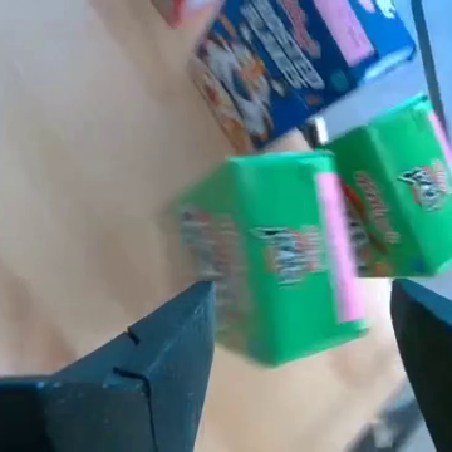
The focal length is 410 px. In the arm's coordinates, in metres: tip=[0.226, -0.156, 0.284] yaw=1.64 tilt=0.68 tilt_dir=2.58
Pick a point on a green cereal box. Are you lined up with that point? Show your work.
Green cereal box: at (263, 211)
Going straight down, the gripper lands at: (271, 295)
Gap right in the picture ~ -0.003 m
Gap up in the picture ~ 0.027 m
Picture right, in the arm's axes = (cos(yaw), sin(yaw)) = (cos(1.64), sin(1.64)) = (-0.069, 0.998)
Picture up, in the arm's axes = (-sin(yaw), cos(yaw)) = (-0.998, -0.069)
Move = gap right * picture right + gap up * picture up = -0.003 * (-0.069, 0.998) + 0.027 * (-0.998, -0.069) = (-0.027, -0.005) m
New position = tip + move = (0.226, -0.156) + (-0.027, -0.005) = (0.199, -0.161) m
Length of the move = sqrt((-0.027)**2 + (-0.005)**2) = 0.027 m
Lined up (within 0.02 m)? 0.027 >= 0.02, so no
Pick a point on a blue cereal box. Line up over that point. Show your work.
Blue cereal box: at (288, 52)
Going straight down, the gripper lands at: (271, 295)
Gap right in the picture ~ 0.020 m
Gap up in the picture ~ 0.107 m
Picture right, in the arm's axes = (cos(yaw), sin(yaw)) = (cos(1.64), sin(1.64)) = (-0.069, 0.998)
Picture up, in the arm's axes = (-sin(yaw), cos(yaw)) = (-0.998, -0.069)
Move = gap right * picture right + gap up * picture up = 0.020 * (-0.069, 0.998) + 0.107 * (-0.998, -0.069) = (-0.108, 0.013) m
New position = tip + move = (0.226, -0.156) + (-0.108, 0.013) = (0.118, -0.143) m
Length of the move = sqrt((-0.108)**2 + 0.013**2) = 0.109 m
Lined up already (within 0.02 m)? 0.109 >= 0.02, so no
